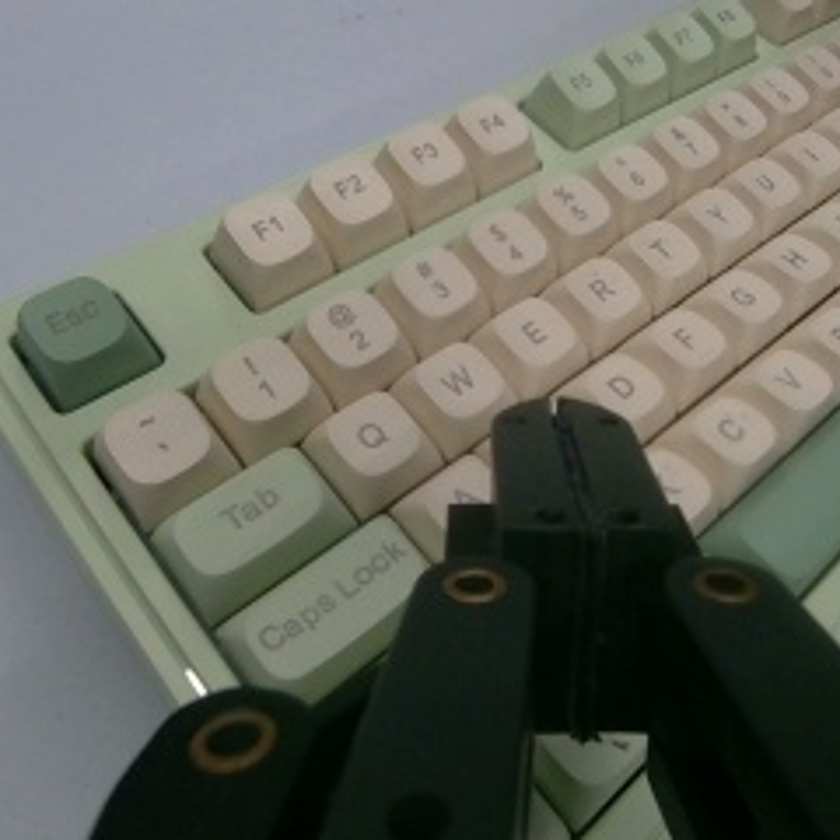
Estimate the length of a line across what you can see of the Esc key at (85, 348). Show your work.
True span ≈ 1.9 cm
Edge pixels: (54, 288), (108, 390)
Apparent span = √((108 − 54)² + (390 − 288)²) = 115 px
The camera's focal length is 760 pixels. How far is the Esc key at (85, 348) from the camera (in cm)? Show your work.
Depth = focal length × true span ÷ apparent span = 760 × 1.9 ÷ 115 = 12.6 cm
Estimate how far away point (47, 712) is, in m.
0.13
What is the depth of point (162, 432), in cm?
12.1
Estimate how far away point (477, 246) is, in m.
0.15
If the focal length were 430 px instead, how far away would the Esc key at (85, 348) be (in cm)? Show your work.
Depth = focal length × true span ÷ apparent span = 430 × 1.9 ÷ 115 = 7.1 cm
